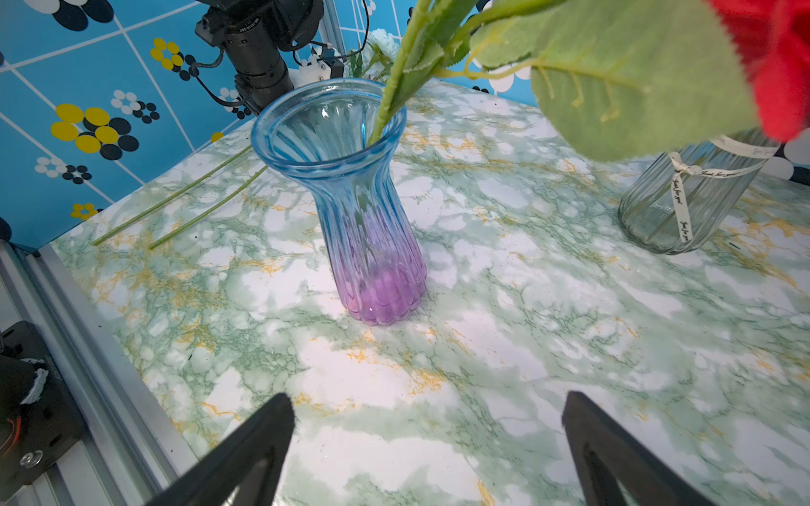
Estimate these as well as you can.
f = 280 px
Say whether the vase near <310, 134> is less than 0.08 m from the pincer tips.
Nope
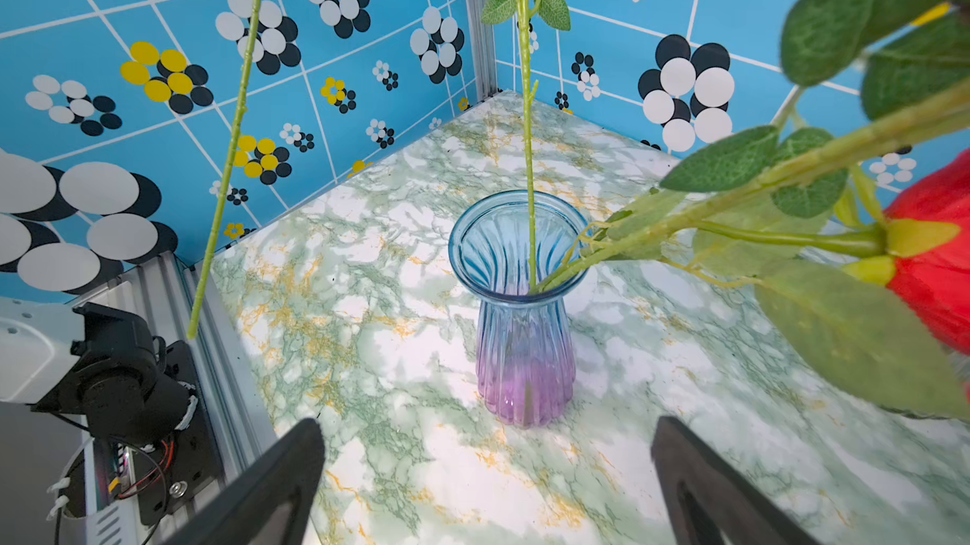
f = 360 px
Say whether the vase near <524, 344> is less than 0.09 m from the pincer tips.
Nope
